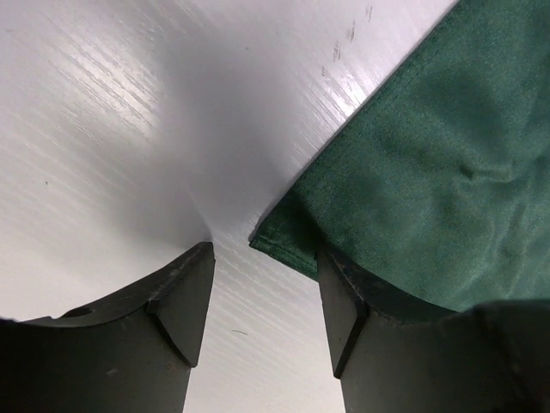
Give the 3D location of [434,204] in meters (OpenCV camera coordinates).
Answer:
(0.071, -0.003, 0.151)

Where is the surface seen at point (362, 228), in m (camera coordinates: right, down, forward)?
(0.039, 0.008, 0.153)

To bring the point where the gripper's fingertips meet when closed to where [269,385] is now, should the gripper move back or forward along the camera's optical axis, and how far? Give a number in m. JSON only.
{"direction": "forward", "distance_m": 0.055}

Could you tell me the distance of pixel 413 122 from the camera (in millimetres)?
130

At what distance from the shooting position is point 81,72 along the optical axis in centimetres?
10.8

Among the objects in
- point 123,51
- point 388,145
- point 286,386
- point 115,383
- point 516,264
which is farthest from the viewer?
point 286,386

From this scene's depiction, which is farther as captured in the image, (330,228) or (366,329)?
(330,228)

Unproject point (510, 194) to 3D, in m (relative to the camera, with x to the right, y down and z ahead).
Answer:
(0.108, -0.008, 0.153)

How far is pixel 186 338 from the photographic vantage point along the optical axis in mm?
110

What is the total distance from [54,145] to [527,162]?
19.1cm

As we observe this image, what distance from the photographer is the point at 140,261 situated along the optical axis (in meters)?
0.148

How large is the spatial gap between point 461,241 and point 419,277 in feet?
0.089

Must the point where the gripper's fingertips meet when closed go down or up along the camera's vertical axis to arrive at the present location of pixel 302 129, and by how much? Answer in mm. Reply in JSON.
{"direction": "up", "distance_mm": 47}

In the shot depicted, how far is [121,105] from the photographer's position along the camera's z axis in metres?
0.114

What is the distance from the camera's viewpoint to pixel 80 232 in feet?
0.450

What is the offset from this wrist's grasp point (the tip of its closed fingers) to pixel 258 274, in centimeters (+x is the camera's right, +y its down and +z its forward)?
(-0.3, 1.3, 1.0)

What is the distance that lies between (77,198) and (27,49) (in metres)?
0.052

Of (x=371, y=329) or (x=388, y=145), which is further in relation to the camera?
(x=388, y=145)

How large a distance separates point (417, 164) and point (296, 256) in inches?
2.60

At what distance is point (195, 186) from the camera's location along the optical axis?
0.133m

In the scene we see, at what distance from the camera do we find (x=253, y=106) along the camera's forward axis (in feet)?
0.393

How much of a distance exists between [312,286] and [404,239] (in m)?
0.050

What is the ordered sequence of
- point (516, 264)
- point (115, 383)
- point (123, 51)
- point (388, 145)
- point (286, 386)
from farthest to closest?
point (286, 386) > point (516, 264) > point (388, 145) > point (123, 51) > point (115, 383)

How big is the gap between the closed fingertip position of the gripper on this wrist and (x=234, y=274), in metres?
0.022

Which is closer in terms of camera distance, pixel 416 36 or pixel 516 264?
pixel 416 36

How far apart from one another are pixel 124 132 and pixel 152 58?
28mm

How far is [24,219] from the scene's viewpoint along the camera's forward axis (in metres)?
0.132
